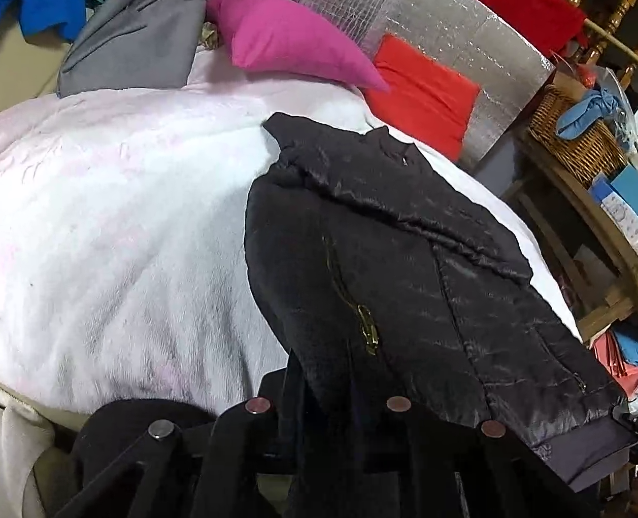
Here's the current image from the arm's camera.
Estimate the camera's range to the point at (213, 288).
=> 9.6 inches
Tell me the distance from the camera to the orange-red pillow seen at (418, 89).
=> 34.6 inches
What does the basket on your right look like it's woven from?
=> Wicker.
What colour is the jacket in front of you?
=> Black.
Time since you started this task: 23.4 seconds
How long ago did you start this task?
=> I started this task 23.4 seconds ago.
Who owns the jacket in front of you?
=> I can't tell from the photo.
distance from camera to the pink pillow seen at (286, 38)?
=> 18.1 inches
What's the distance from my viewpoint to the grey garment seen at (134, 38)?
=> 15.3 inches
